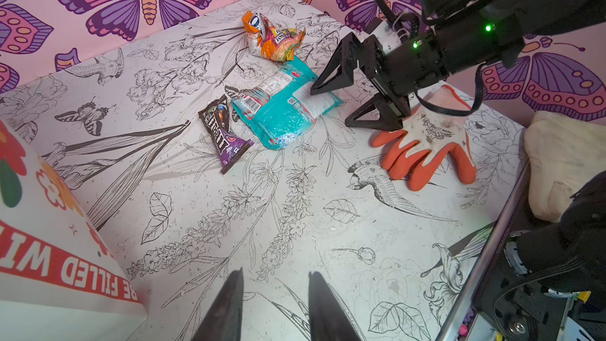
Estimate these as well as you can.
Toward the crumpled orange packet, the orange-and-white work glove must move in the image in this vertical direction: up.
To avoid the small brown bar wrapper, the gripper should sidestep right.
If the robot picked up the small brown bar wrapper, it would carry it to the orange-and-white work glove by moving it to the right in the frame.
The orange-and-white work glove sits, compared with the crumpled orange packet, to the right in the photo.
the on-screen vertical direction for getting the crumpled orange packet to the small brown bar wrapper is down
